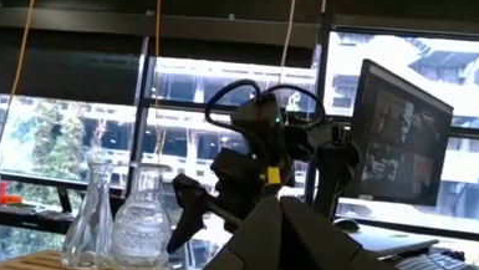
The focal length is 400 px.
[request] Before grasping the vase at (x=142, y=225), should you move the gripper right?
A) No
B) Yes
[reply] A
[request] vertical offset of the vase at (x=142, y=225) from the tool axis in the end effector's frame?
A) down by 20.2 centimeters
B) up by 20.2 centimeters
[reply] A
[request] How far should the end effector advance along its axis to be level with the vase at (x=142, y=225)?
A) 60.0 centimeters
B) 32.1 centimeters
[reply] B
